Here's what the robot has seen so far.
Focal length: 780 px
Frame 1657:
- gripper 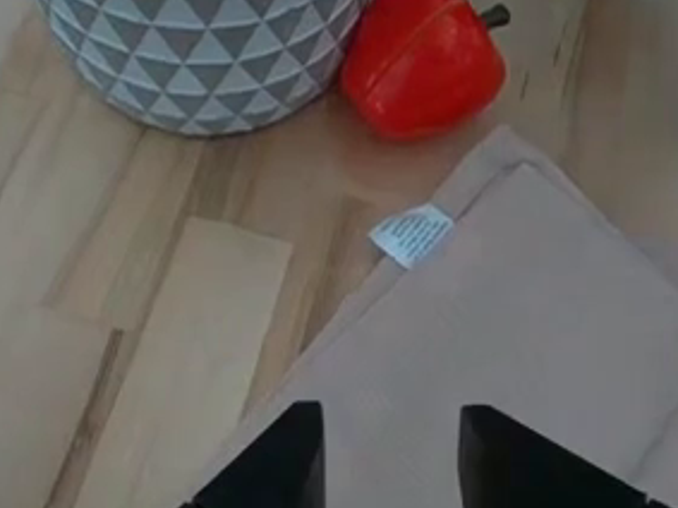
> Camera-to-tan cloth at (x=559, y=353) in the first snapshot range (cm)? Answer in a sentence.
It's 27.9 centimeters away.
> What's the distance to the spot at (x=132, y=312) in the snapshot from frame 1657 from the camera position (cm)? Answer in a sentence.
That's 28.4 centimeters.
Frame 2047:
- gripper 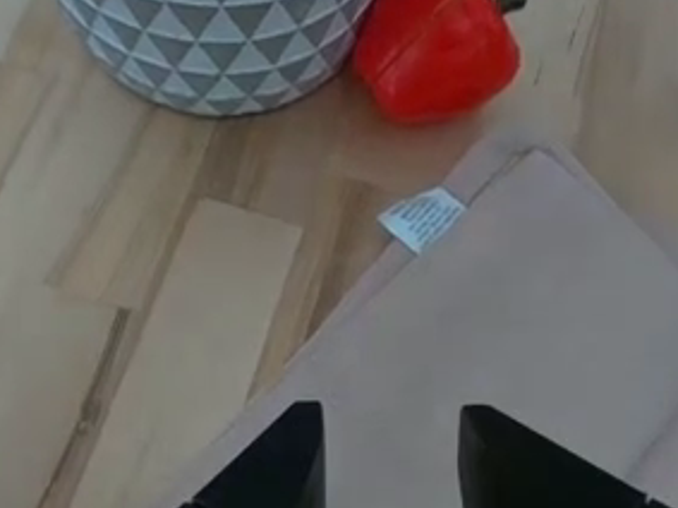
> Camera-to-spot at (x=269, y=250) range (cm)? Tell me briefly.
Estimated at 29.4 centimeters.
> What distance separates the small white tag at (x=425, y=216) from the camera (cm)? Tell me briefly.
Approximately 29.2 centimeters.
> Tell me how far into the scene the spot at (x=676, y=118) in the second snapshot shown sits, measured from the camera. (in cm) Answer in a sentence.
It's 33.1 centimeters away.
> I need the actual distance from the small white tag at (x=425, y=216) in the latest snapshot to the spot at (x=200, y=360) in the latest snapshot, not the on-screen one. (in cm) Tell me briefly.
Roughly 9.8 centimeters in a straight line.
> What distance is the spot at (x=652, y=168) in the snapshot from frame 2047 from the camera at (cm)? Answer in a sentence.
The camera is 32.1 centimeters from the spot at (x=652, y=168) in the snapshot from frame 2047.
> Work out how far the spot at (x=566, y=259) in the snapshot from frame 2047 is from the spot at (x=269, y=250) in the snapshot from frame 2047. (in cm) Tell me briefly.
Best guess: 11.0 centimeters.
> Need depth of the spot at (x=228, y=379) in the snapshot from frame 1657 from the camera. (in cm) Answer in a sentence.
That's 27.7 centimeters.
